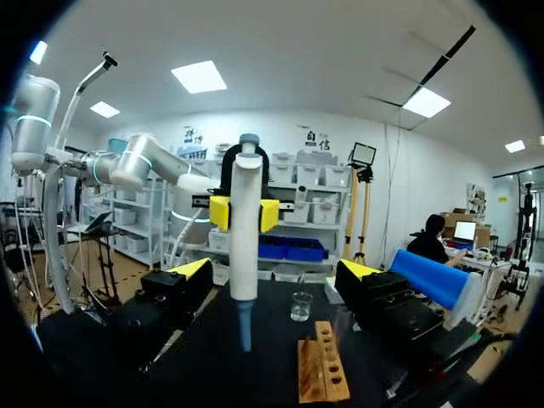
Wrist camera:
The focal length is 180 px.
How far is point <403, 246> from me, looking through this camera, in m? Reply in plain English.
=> Seen from the camera, point <403, 246> lies at a depth of 2.295 m.
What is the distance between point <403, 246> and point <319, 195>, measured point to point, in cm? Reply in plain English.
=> The vector from point <403, 246> to point <319, 195> has a length of 171.6 cm.
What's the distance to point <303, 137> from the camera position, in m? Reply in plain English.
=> Looking through the camera, point <303, 137> is about 2.512 m away.
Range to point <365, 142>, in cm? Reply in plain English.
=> Along the camera's viewing axis, point <365, 142> is 244.4 cm out.
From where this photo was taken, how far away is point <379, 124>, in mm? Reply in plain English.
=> The distance from the camera to point <379, 124> is 2442 mm.
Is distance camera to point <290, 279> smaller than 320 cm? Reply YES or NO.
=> YES
